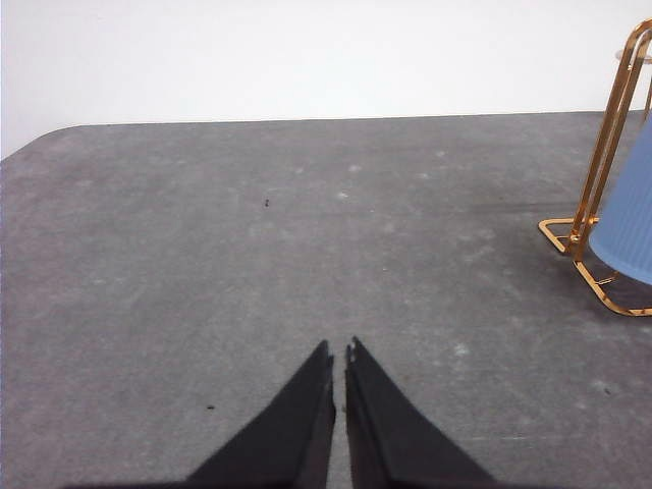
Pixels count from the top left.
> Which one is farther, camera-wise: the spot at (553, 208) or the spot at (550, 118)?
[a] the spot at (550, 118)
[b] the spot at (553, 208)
a
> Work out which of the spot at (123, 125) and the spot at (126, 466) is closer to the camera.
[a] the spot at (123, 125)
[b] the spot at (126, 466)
b
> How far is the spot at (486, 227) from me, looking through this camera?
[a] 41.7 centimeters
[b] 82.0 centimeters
a
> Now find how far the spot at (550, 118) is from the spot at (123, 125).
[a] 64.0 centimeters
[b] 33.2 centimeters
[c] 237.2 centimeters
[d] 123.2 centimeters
a
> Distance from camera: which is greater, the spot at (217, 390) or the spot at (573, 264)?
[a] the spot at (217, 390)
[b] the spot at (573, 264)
b
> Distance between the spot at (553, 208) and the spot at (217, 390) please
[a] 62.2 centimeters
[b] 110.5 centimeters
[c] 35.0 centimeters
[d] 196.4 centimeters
c
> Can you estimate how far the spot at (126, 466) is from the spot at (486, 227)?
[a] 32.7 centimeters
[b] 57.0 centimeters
a
